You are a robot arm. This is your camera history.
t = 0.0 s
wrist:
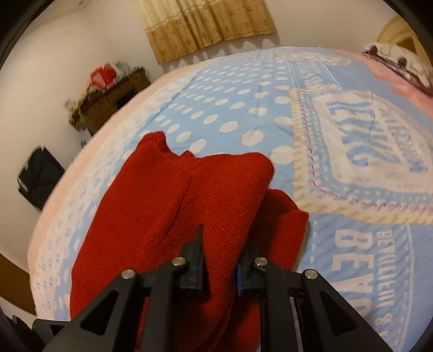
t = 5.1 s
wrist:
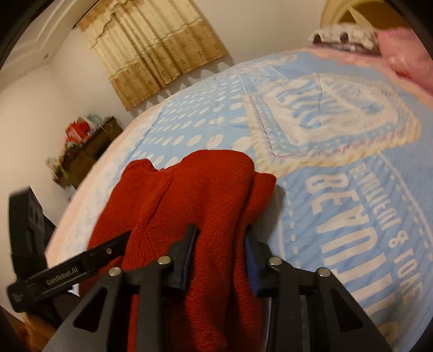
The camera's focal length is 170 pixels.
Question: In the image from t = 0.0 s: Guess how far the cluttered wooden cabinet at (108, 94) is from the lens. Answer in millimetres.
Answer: 1447 mm.

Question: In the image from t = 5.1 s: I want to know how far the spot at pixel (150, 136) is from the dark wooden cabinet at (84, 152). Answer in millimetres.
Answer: 1714 mm.

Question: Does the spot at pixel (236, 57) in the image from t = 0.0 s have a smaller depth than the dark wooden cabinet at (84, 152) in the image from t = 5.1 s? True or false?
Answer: True.

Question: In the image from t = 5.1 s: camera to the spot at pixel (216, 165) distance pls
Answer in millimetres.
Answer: 147 mm.

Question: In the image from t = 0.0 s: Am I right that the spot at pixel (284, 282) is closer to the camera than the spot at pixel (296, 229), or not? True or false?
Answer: True.

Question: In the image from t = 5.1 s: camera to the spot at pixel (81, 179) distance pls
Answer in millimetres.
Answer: 1419 mm.

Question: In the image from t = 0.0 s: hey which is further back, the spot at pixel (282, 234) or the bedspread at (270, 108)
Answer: The bedspread at (270, 108).

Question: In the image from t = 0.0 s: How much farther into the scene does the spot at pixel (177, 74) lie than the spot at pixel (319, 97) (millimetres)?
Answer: 593 mm.

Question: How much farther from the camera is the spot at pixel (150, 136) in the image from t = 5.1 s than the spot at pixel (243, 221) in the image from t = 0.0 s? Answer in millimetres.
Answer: 405 mm.

